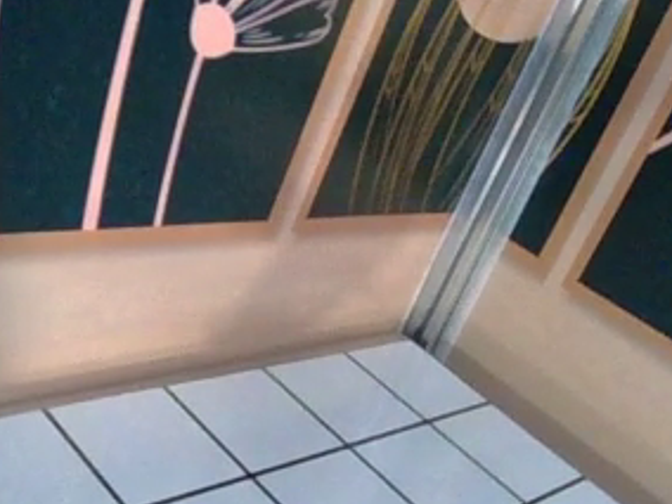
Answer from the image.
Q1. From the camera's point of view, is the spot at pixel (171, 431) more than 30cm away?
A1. Yes.

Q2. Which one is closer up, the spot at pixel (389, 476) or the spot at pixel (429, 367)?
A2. The spot at pixel (389, 476).

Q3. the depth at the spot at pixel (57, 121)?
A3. 51.4cm.

